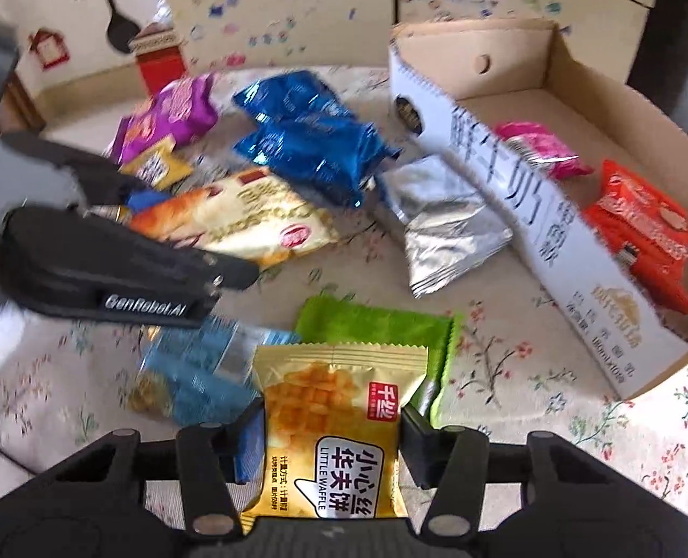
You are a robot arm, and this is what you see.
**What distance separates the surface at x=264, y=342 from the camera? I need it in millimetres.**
197

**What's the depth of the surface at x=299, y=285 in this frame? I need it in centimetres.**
22.9

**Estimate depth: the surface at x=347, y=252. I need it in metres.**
0.241

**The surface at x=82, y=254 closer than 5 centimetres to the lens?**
no

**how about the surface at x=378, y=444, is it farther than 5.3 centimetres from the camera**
yes

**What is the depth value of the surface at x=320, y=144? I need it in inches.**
9.2

